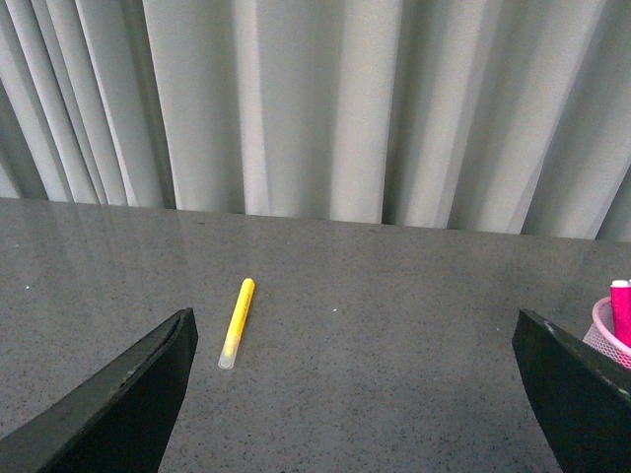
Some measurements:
How far in front of the end effector tip, along its axis, is the pink pen at pixel column 621, row 288 in cm? Number only.
20.7
Could you tell me how far to the left or right the pink pen at pixel column 621, row 288 is from the fingers in cm? Number only. Use signs: + is right.
26.9
